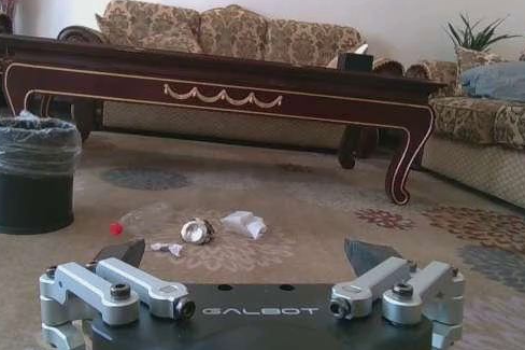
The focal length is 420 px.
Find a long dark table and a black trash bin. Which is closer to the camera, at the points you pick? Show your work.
Long dark table: pixel (208, 83), depth ≈ 161.2 cm
Black trash bin: pixel (27, 175), depth ≈ 101.7 cm
Compare the depths: 101.7 < 161.2
Closer: black trash bin
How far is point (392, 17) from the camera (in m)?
3.626
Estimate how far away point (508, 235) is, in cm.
145.5
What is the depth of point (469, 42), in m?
3.443
